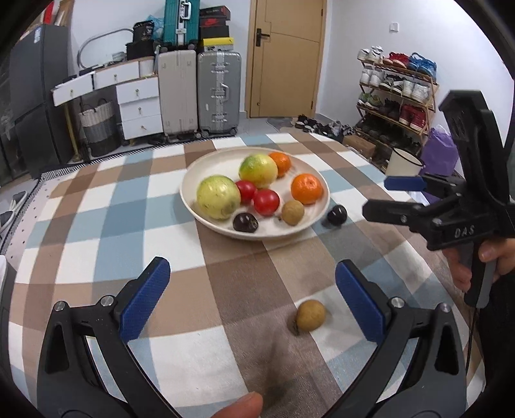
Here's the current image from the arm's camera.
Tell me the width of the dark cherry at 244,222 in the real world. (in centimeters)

2.7 centimeters

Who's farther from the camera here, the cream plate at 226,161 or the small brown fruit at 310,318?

The cream plate

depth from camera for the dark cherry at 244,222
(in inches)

7.9 inches

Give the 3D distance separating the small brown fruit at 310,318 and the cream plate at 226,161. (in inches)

10.4 inches

